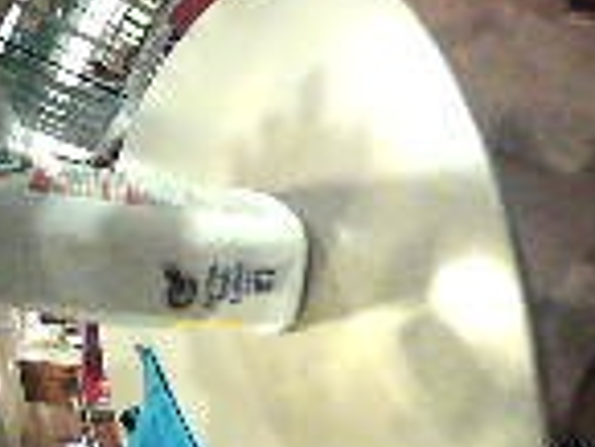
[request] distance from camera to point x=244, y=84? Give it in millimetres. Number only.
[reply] 260
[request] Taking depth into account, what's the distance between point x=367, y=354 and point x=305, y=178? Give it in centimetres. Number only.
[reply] 9.0
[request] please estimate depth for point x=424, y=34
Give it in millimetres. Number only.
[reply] 123
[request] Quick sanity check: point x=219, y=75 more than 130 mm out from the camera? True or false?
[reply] true
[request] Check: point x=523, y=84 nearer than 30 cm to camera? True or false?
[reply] false
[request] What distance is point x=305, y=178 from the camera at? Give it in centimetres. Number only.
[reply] 16.5
